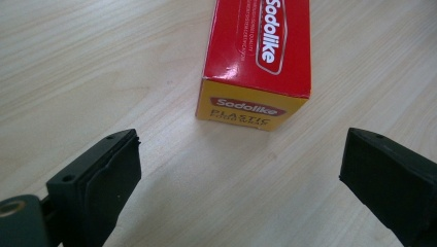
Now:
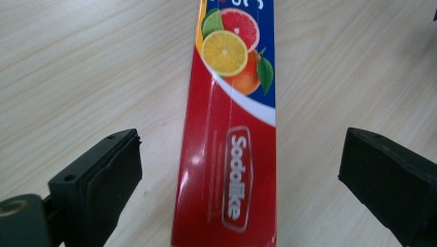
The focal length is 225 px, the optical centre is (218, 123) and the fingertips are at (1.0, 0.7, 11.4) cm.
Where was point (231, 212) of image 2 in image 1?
[265, 56]
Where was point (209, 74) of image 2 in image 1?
out of view
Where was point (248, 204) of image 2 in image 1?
[282, 54]
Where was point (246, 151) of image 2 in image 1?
[280, 11]
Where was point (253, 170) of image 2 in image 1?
[286, 27]
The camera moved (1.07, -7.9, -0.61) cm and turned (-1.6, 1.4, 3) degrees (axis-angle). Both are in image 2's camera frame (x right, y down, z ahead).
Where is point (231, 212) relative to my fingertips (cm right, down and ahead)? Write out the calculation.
Match in image 1: (265, 56)
Lens distortion: small
With the camera's turn undone = (265, 56) rotated by (1.6, -1.4, -3) degrees = (256, 47)
Parallax in y = 47 - 212 = -165 px
Pixels from centre = 47 - 123 = -76 px
Depth = (focal length * move down - pixels from centre * move ahead) / parallax = (225 * (-7.9) - (-76) * (-0.61)) / (-165) = (-1777.5 - 46.36) / (-165) = -1823.86 / (-165) = 11.1 cm
Right of the camera = (x - centre x) * depth / focal length = (231 - 218) * 11.1 / 225 = 0.6 cm
Down from the camera = (y - centre y) * depth / focal length = (212 - 123) * 11.1 / 225 = 4.4 cm
Offset = (right, down, depth) - fingertips = (0.6, 4.4, 11.1) - (1.0, 0.7, 11.4) = (-0.4, 3.7, -0.3) cm
If I closed now, would that point be between the fingertips? no
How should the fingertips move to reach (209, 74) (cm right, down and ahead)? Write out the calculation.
Match in image 1: out of view, so can't triangulate
Estimated depth ≈ 13.2 cm
Right of the camera = (x - centre x) * depth / focal length = (209 - 218) * 13.2 / 225 = -0.5 cm
Down from the camera = (y - centre y) * depth / focal length = (74 - 123) * 13.2 / 225 = -2.9 cm
Offset = (right, down, depth) - fingertips = (-0.5, -2.9, 13.2) - (1.0, 0.7, 11.4) = (-1.5, -3.6, 1.8) cm
If I closed now, would that point be between the fingertips? no
